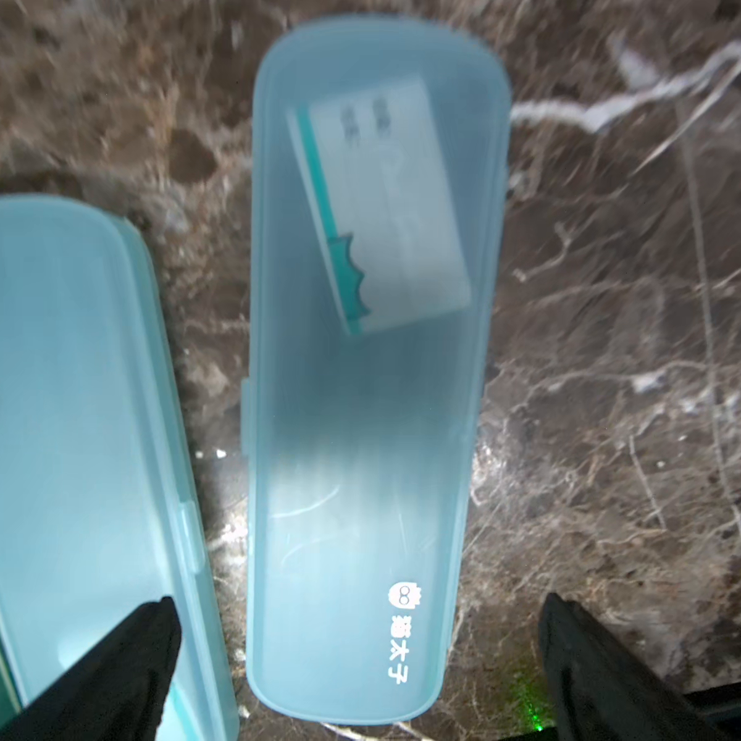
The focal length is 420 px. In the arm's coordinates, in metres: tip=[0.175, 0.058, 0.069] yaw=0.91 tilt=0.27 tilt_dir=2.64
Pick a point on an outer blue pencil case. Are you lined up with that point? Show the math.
Outer blue pencil case: at (370, 417)
Spot straight below the gripper: (362, 497)
Error right in the picture ≈ 0.002 m
Error up in the picture ≈ 0.028 m
Picture right, in the arm's axes = (cos(yaw), sin(yaw)) = (cos(0.91), sin(0.91)) = (0.614, 0.790)
Picture up, in the arm's axes = (-sin(yaw), cos(yaw)) = (-0.790, 0.614)
Move = error right × picture right + error up × picture up = 0.002 × (0.614, 0.790) + 0.028 × (-0.790, 0.614) = (-0.021, 0.019) m
Goal = tip + move = (0.175, 0.058) + (-0.021, 0.019) = (0.154, 0.077) m
Length of the move = √((-0.021)² + 0.019²) = 0.028 m
Lined up (within 0.02 m)? 0.028 ≥ 0.02, so no
